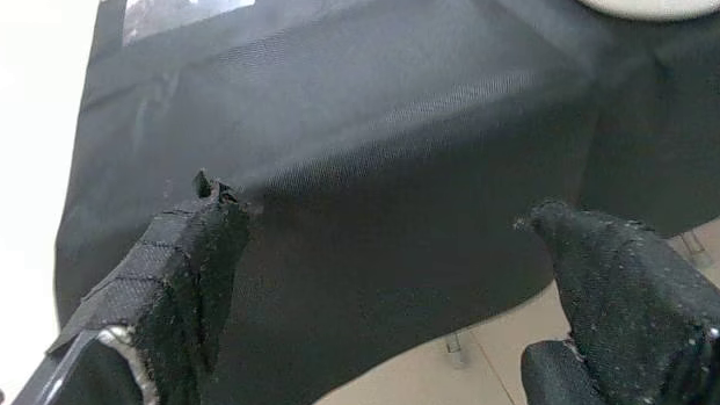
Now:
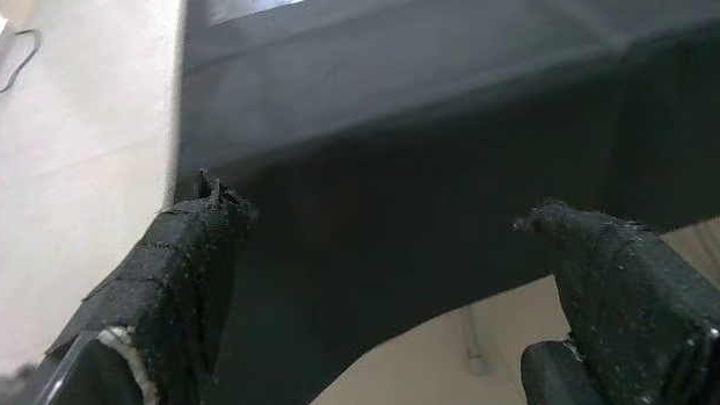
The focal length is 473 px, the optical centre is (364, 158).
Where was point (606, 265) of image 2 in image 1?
on the gripper
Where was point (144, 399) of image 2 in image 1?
on the gripper
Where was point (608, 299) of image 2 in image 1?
on the gripper
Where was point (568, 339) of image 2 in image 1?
on the gripper
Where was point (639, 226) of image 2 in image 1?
on the gripper
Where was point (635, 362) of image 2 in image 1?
on the gripper
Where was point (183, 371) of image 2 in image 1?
on the gripper
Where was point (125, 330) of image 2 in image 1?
on the gripper
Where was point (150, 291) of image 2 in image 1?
on the gripper
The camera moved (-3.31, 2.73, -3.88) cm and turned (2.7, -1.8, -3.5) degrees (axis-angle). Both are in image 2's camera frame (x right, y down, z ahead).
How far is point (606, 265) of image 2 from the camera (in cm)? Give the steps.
Same point in image 1: it moves with the camera, so can't triangulate
Estimated depth ≈ 7.8 cm
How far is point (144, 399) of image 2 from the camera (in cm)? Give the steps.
Same point in image 1: it moves with the camera, so can't triangulate
Estimated depth ≈ 6.1 cm
